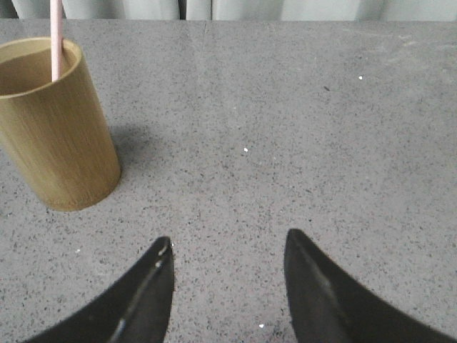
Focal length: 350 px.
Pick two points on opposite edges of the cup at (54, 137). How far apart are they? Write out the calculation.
Real span ≈ 14.5 cm
Opposite edges: (22, 39), (78, 208)
Span in pixels = √((78 − 22)² + (208 − 39)²) = 178 px
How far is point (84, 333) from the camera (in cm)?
6.4
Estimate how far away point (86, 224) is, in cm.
31.2
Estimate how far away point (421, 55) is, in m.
0.502
